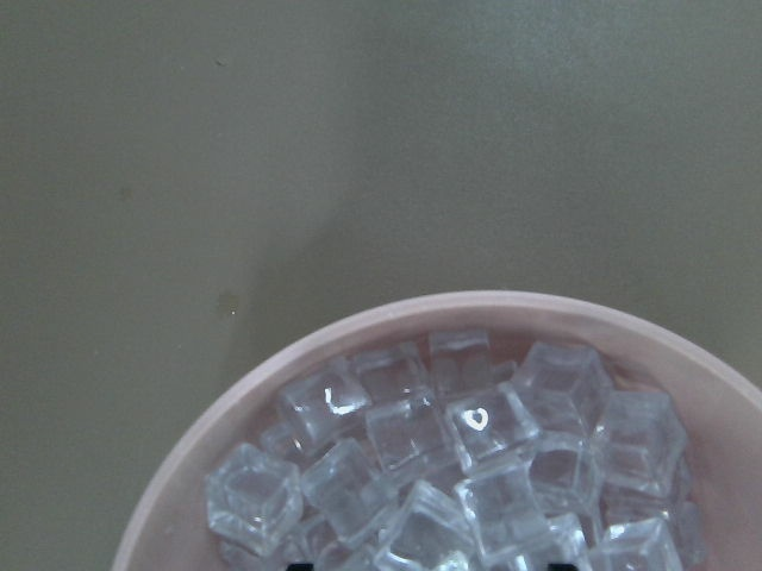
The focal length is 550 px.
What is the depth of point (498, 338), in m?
0.181
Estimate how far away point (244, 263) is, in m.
0.240
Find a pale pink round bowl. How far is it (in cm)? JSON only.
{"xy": [168, 538], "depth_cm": 16.1}
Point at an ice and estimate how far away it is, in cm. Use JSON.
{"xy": [253, 490], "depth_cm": 17.6}
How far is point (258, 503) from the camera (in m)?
0.176
